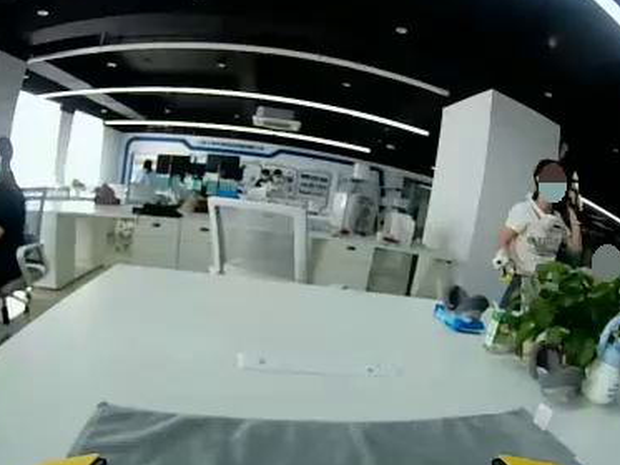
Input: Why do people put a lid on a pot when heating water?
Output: The lid traps heat and steam, so the water boils sooner.
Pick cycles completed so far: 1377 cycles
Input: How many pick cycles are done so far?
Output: 1377 cycles
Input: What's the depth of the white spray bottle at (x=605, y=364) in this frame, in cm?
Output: 54.1
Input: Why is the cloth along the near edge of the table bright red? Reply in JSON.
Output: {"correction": "the cloth is grey, not bright red"}
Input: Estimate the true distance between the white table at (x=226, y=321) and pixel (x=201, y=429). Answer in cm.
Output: 39.1
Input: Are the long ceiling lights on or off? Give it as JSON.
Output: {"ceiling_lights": "on"}
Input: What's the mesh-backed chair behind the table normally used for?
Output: It's for sitting on while working at a desk or table.
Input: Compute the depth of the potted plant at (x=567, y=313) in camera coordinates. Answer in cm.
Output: 63.8
